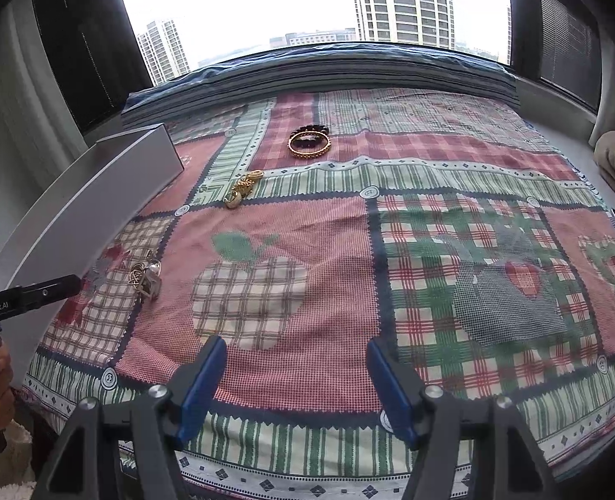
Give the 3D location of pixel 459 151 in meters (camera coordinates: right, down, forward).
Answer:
(0.239, -0.159, 0.336)

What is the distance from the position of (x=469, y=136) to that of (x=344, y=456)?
1.623 feet

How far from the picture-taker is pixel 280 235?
0.878 ft

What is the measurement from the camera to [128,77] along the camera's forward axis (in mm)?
611

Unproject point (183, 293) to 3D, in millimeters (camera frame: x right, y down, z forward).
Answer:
(-123, 42, 235)

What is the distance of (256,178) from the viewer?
34.3 centimetres

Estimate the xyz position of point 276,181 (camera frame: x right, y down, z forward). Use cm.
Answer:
(-4.1, -9.0, 33.3)

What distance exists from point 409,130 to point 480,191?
18.0 cm

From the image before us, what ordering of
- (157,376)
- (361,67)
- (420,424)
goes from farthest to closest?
1. (361,67)
2. (157,376)
3. (420,424)

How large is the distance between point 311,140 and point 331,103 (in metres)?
0.189

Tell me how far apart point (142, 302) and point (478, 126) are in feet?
2.079

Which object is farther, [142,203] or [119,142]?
[119,142]

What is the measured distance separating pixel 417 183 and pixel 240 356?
0.274 meters

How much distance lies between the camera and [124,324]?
0.217 meters

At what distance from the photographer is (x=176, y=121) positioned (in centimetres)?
62.1

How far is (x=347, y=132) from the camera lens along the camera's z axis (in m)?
0.408

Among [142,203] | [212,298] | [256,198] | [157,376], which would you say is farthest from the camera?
[142,203]

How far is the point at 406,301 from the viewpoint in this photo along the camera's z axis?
199 millimetres

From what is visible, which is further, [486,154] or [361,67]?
[361,67]

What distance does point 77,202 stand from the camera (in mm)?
245

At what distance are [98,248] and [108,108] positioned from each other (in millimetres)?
861

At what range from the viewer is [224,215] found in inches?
11.96

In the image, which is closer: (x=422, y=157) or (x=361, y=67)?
(x=422, y=157)
